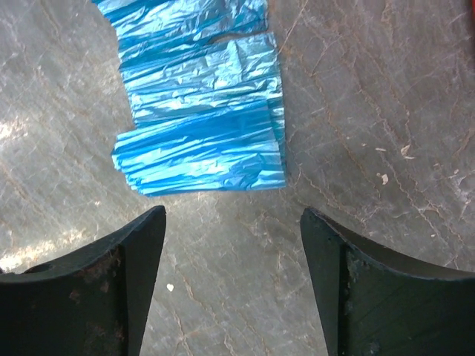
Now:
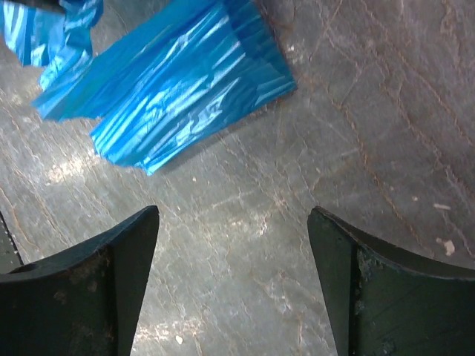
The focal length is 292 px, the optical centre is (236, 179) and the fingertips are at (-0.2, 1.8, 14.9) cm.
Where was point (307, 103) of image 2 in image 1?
[286, 71]
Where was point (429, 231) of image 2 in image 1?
[372, 168]
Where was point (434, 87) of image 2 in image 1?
[377, 61]
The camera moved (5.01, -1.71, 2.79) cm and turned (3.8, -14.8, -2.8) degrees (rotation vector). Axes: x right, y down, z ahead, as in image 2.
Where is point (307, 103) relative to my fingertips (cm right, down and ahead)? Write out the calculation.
In image 1: (286, 71)
Lens distortion: small
With the camera's turn undone = (286, 71) rotated by (-3.8, 14.8, 2.8) degrees = (372, 89)
Disparity in x = 372 - 307 = 65 px
Pixels from centre = 372 - 236 = 136 px
Depth = (focal length · move right - pixels from centre · move ahead) / disparity = (292 · 5.01 - 136 · 2.79) / 65 = (1462.92 - 379.44) / 65 = 1083.48 / 65 = 16.7 cm
Right of the camera = (x - centre x) · depth / focal length = (307 - 236) · 16.7 / 292 = 4.1 cm
Down from the camera = (y - centre y) · depth / focal length = (103 - 179) · 16.7 / 292 = -4.3 cm
From the fingertips = (right, down, depth) - fingertips = (4.1, -4.3, 16.7) - (-0.2, 1.8, 14.9) = (4.3, -6.1, 1.8) cm
If I closed now, would that point be between the fingertips? no
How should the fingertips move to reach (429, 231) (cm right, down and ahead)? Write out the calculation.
In image 1: (372, 168)
Lens distortion: small
With the camera's turn undone = (372, 168) rotated by (-3.8, 14.8, 2.8) degrees = (479, 197)
Disparity in x = 479 - 429 = 50 px
Pixels from centre = 479 - 236 = 243 px
Depth = (focal length · move right - pixels from centre · move ahead) / disparity = (292 · 5.01 - 243 · 2.79) / 50 = (1462.92 - 677.97) / 50 = 784.95 / 50 = 15.7 cm
Right of the camera ≈ 10.6 cm
Down from the camera ≈ 2.8 cm
From the fingertips = (right, down, depth) - fingertips = (10.6, 2.8, 15.7) - (-0.2, 1.8, 14.9) = (10.8, 1.0, 0.8) cm
If I closed now, would that point be between the fingertips? no
